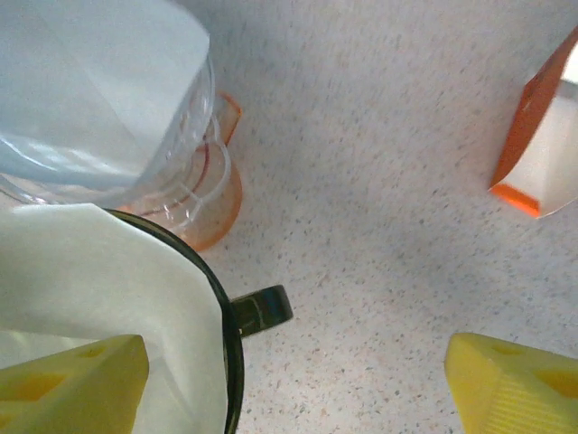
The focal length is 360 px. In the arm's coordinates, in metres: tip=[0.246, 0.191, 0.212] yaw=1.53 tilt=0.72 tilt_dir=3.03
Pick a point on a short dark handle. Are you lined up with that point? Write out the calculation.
Short dark handle: at (263, 308)
Going straight down, the gripper lands at: (278, 327)
Offset right in the picture ≈ -0.009 m
Offset up in the picture ≈ 0.012 m
Picture right, in the arm's axes = (cos(yaw), sin(yaw)) = (cos(1.53), sin(1.53)) = (0.041, 0.999)
Picture up, in the arm's axes = (-sin(yaw), cos(yaw)) = (-0.999, 0.041)
Move = offset right × picture right + offset up × picture up = -0.009 × (0.041, 0.999) + 0.012 × (-0.999, 0.041) = (-0.012, -0.008) m
Target = tip + move = (0.246, 0.191) + (-0.012, -0.008) = (0.234, 0.183) m
Distance to move = √((-0.012)² + (-0.008)²) = 0.014 m
Lined up (within 0.02 m)? 0.014 < 0.02, so yes
